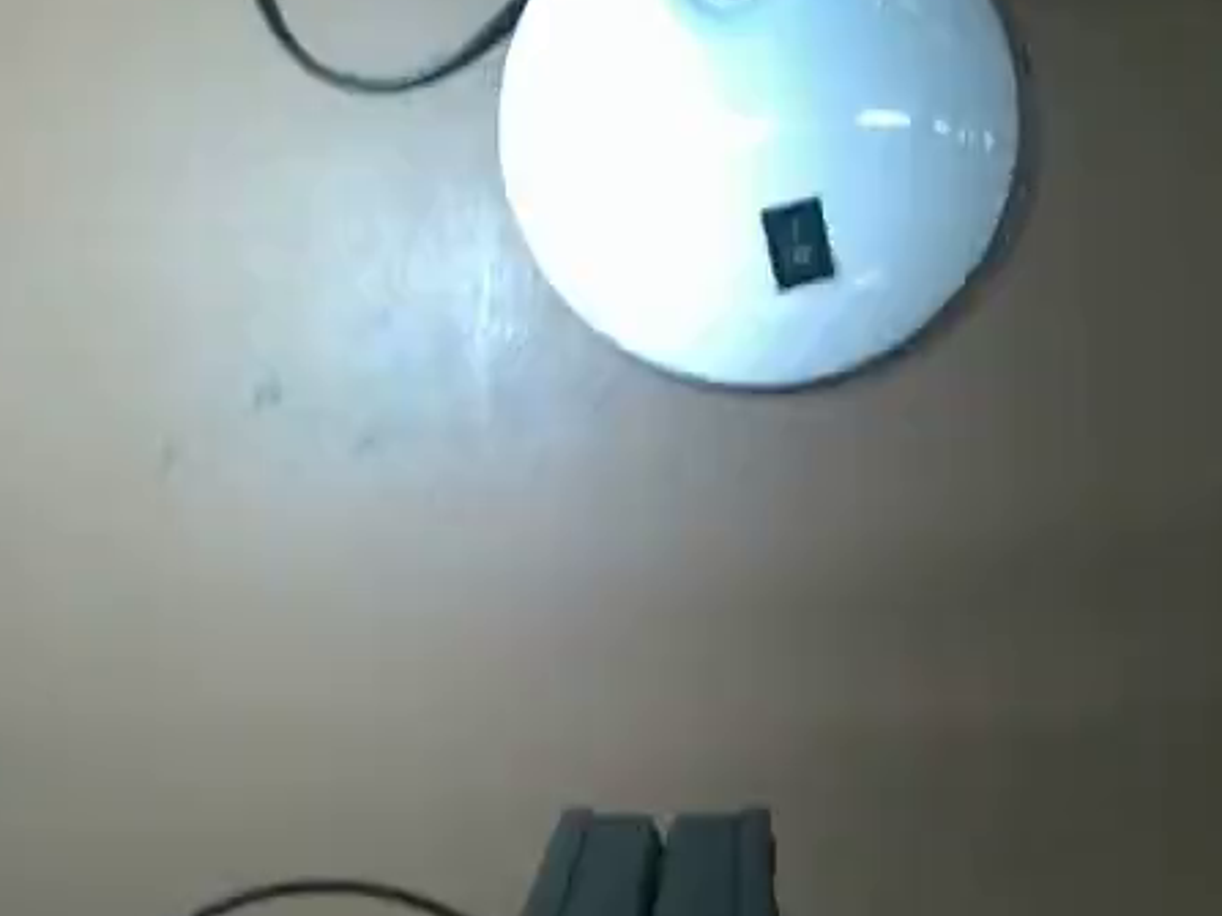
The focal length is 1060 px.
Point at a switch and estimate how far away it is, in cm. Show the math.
Pixel: (799, 244)
Endpoints: (789, 204), (806, 282)
Span in pixels = sqrt((806 - 789)^2 + (282 - 204)^2) = 80 px
Real span: about 2.1 cm
Distance from the camera = focal length * real span / span in pixels = 1060 * 2.1 / 80 = 27.8 cm
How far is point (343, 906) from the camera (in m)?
0.311
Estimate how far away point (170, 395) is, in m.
0.299
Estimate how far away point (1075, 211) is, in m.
0.294
